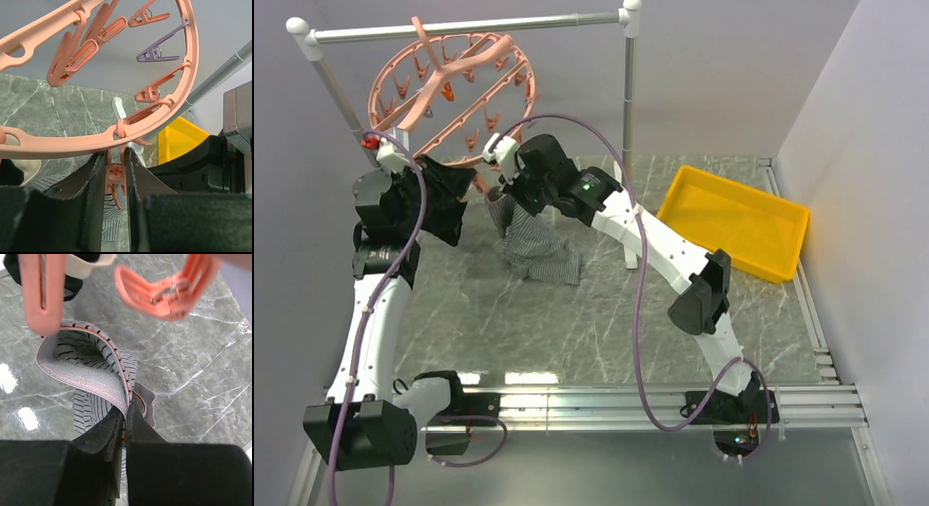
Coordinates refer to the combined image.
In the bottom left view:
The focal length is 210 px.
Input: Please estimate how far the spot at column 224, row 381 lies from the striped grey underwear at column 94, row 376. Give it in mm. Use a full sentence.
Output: The Euclidean distance from the spot at column 224, row 381 to the striped grey underwear at column 94, row 376 measures 389 mm.
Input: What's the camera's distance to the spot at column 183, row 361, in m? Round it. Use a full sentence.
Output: The range from the camera to the spot at column 183, row 361 is 0.44 m.
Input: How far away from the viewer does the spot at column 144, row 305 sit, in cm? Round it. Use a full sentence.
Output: The depth of the spot at column 144, row 305 is 8 cm.
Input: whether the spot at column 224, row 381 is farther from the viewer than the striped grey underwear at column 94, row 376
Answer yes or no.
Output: yes
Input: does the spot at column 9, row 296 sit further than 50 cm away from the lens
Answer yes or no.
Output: no
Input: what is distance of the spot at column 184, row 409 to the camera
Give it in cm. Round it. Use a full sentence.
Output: The spot at column 184, row 409 sits 43 cm from the camera.
